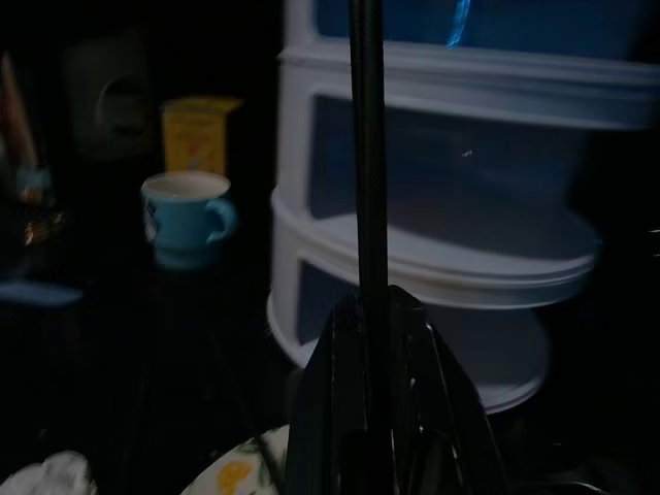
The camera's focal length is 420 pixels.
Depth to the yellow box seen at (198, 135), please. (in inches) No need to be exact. 19 in
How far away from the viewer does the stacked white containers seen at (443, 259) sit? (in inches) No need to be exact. 10 in
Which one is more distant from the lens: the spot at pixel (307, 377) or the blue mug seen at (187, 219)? the blue mug seen at (187, 219)
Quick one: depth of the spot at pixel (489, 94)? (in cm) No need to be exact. 20 cm
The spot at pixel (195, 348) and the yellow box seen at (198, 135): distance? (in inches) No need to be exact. 10 in
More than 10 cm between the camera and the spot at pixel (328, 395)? no
